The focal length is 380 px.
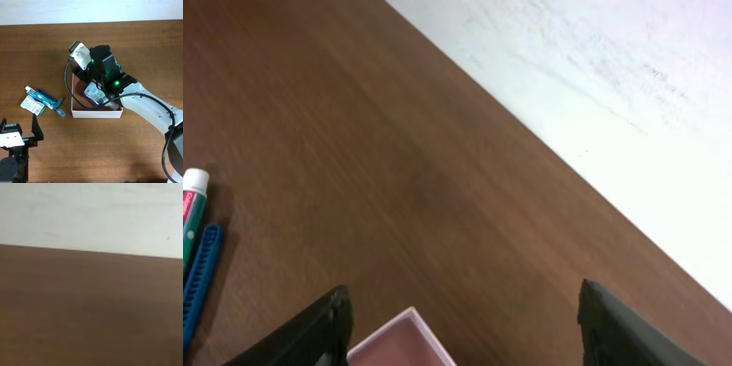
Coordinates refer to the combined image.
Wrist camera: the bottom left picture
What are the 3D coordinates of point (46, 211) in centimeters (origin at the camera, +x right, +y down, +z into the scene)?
(-7.3, -10.1, 60.1)

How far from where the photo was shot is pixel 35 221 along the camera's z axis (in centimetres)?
60.7

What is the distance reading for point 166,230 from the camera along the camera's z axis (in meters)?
0.619

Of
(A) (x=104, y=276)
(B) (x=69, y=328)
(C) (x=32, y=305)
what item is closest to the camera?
(B) (x=69, y=328)

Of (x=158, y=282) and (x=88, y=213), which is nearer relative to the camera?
(x=158, y=282)

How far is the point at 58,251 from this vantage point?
619 millimetres

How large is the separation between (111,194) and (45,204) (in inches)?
4.08

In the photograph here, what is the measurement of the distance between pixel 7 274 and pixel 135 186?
23.5 centimetres

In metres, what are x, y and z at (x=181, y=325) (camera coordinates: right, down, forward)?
(0.107, 0.062, 0.463)

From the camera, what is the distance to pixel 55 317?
0.448 m

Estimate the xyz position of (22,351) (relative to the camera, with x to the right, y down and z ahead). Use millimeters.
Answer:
(-72, 81, 383)

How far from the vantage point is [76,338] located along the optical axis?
414 mm

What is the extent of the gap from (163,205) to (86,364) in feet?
1.044

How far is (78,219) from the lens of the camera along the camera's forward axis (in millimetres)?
608

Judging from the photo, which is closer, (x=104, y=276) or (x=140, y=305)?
(x=140, y=305)

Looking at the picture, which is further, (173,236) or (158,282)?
(173,236)

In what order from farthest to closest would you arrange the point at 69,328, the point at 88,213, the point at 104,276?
the point at 88,213
the point at 104,276
the point at 69,328

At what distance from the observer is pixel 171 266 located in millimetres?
612

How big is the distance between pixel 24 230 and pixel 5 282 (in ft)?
0.439

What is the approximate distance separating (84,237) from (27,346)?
0.272 m

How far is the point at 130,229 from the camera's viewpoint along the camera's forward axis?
0.617m

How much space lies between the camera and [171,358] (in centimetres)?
40.3

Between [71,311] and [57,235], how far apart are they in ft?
0.633
